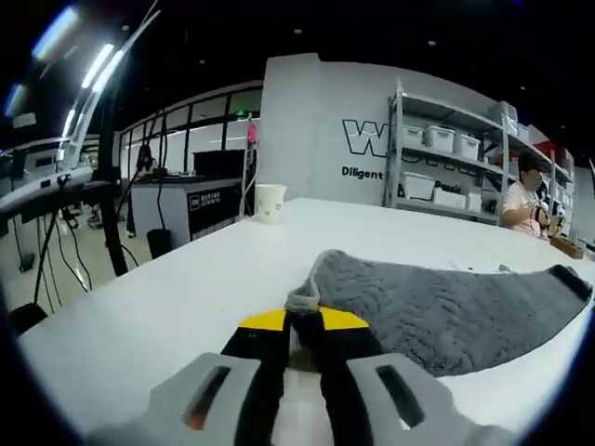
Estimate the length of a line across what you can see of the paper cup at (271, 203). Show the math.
Actual span ≈ 6.5 cm
Edges: (255, 201), (282, 205)
Span in the image = √((282 − 255)² + (205 − 201)²) = 27 px
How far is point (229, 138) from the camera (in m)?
3.146
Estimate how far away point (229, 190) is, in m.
2.301
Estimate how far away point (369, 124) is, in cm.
220.0
